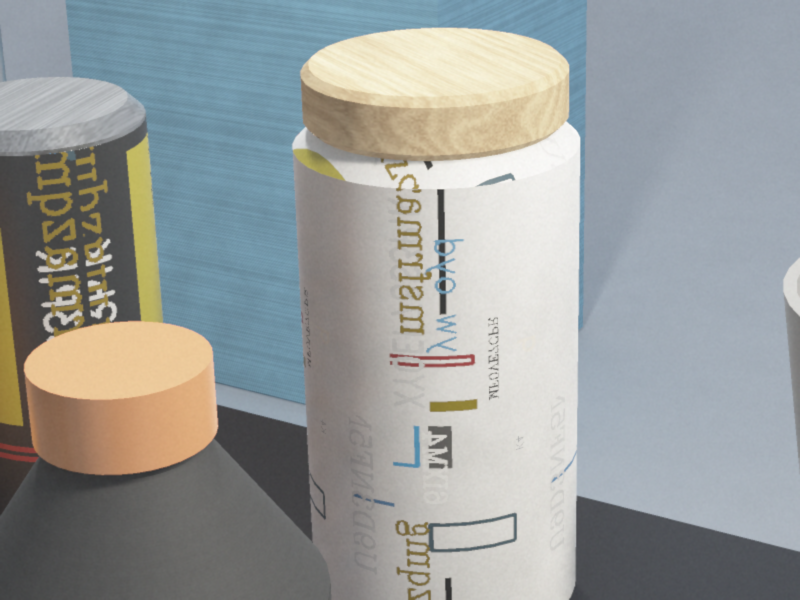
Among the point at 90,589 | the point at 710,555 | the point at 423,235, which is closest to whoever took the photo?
the point at 90,589

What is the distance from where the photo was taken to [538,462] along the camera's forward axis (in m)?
0.456

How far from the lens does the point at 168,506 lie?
0.297 m

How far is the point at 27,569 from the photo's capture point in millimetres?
298

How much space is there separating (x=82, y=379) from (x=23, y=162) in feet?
0.515

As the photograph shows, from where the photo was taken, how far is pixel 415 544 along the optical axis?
45.6cm

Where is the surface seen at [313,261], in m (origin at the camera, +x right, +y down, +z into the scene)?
(-0.020, -0.009, 0.445)

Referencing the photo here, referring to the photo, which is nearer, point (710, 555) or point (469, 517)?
point (469, 517)

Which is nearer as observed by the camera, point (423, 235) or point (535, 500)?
point (423, 235)

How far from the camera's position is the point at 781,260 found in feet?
8.122

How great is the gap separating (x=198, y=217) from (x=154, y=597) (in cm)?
181.6

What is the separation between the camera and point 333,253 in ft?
1.433

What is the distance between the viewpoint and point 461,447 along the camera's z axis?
1.460ft

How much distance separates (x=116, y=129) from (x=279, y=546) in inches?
6.68

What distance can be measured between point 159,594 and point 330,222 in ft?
0.513

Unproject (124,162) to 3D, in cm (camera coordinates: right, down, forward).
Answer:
(-6.6, -3.3, 45.4)

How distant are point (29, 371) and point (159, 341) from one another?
0.022m

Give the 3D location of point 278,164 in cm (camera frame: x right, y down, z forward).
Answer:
(-13.0, -14.5, 200.9)

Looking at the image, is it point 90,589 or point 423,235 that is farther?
point 423,235

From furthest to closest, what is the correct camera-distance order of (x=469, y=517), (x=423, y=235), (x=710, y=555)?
(x=710, y=555), (x=469, y=517), (x=423, y=235)

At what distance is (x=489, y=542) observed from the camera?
45.6 cm

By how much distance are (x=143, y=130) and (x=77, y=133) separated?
0.073 feet

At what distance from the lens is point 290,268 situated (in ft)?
6.727
